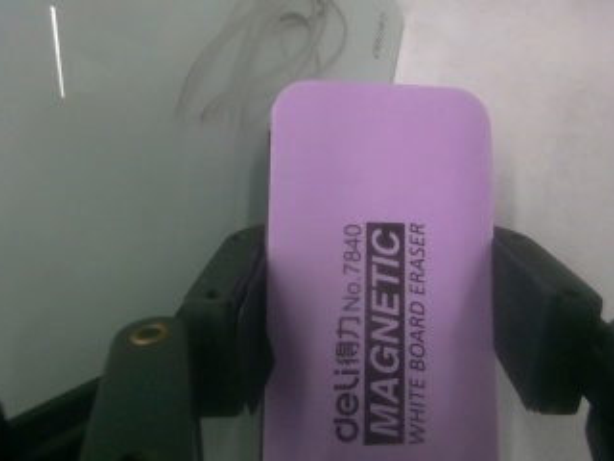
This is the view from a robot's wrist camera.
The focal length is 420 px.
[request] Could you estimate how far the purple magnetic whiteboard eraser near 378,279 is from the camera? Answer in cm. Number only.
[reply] 7.8
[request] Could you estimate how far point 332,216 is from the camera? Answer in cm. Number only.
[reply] 7.9
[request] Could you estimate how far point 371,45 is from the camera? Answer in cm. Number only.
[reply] 15.5
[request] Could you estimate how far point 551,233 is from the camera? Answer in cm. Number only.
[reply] 12.7
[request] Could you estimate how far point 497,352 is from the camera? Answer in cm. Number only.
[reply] 7.9
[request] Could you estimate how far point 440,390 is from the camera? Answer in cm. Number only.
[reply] 7.6
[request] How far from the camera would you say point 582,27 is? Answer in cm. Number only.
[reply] 15.2
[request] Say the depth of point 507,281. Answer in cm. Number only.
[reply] 7.5
